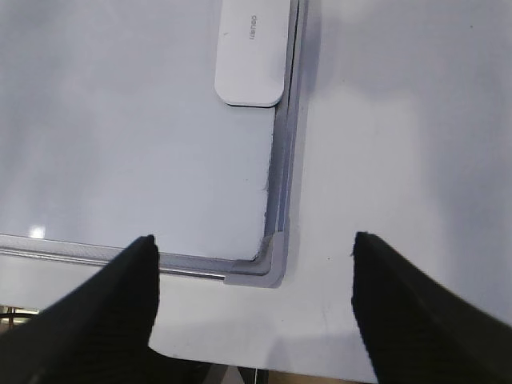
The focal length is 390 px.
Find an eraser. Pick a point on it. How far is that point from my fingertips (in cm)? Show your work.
Where the fingertips would meet: at (254, 259), depth ≈ 12.1 cm
Eraser: at (252, 52), depth ≈ 34.3 cm
Forward = object depth - fingertip depth = 34.3 - 12.1 = 22.2 cm
Right of the fingertips ≈ -0.4 cm
Down from the fingertips ≈ -13.4 cm
Distance = √(forward² + right² + down²) = √(22.2² + (-0.4)² + (-13.4)²) = 25.9 cm
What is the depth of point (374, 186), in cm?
35.3
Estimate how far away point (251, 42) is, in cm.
34.4
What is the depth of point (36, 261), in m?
0.357
